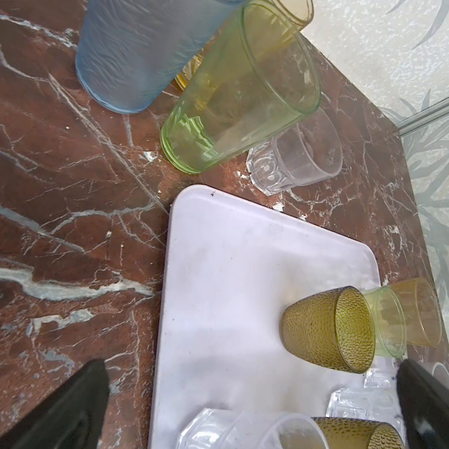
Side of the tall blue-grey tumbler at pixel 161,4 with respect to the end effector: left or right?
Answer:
Left.
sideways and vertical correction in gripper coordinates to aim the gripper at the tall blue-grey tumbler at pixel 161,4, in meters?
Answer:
Left by 0.053 m; up by 0.114 m.
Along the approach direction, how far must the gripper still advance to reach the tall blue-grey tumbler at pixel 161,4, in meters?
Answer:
Around 0.135 m.
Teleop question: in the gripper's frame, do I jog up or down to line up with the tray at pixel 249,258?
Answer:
Down.
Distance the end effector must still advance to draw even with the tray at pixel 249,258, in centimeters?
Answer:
Around 19.7 cm.
